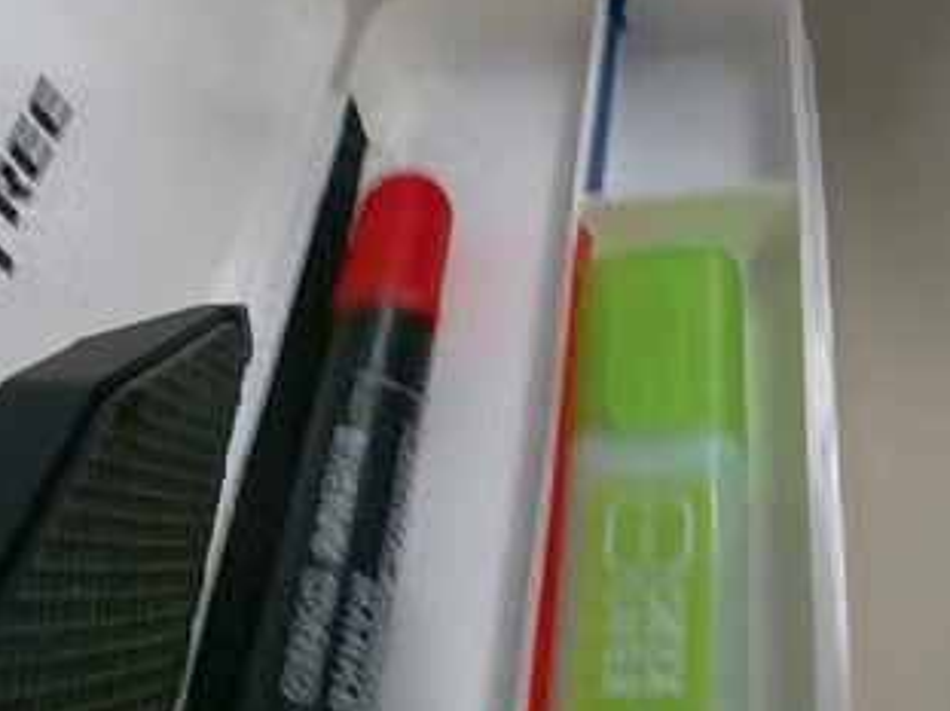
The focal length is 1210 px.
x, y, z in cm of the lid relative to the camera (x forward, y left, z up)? [18.3, -1.3, -1.0]
